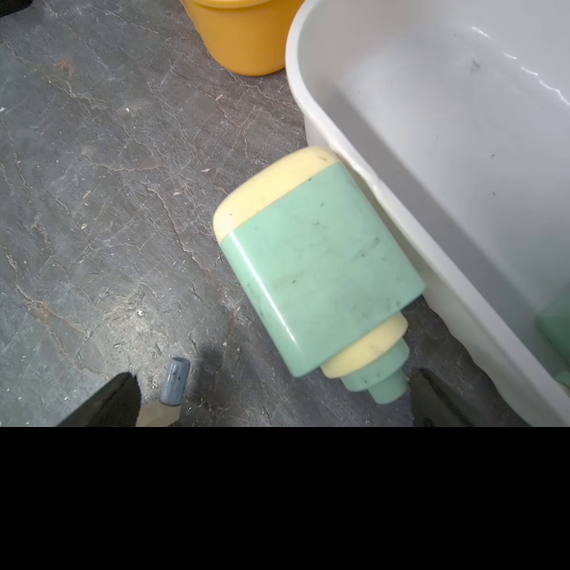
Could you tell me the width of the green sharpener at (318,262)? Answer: 5.1 centimetres
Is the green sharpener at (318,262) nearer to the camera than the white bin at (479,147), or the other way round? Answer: the green sharpener
